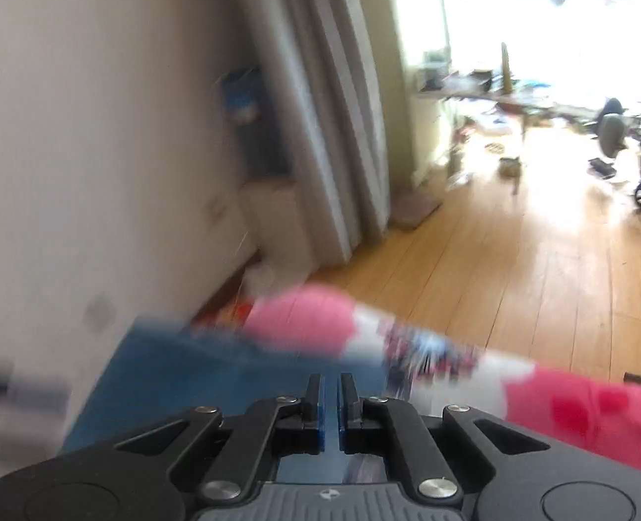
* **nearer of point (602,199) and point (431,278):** Point (431,278)
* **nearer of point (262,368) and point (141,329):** Point (262,368)
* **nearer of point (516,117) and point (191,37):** Point (191,37)
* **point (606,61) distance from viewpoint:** 60.4 in
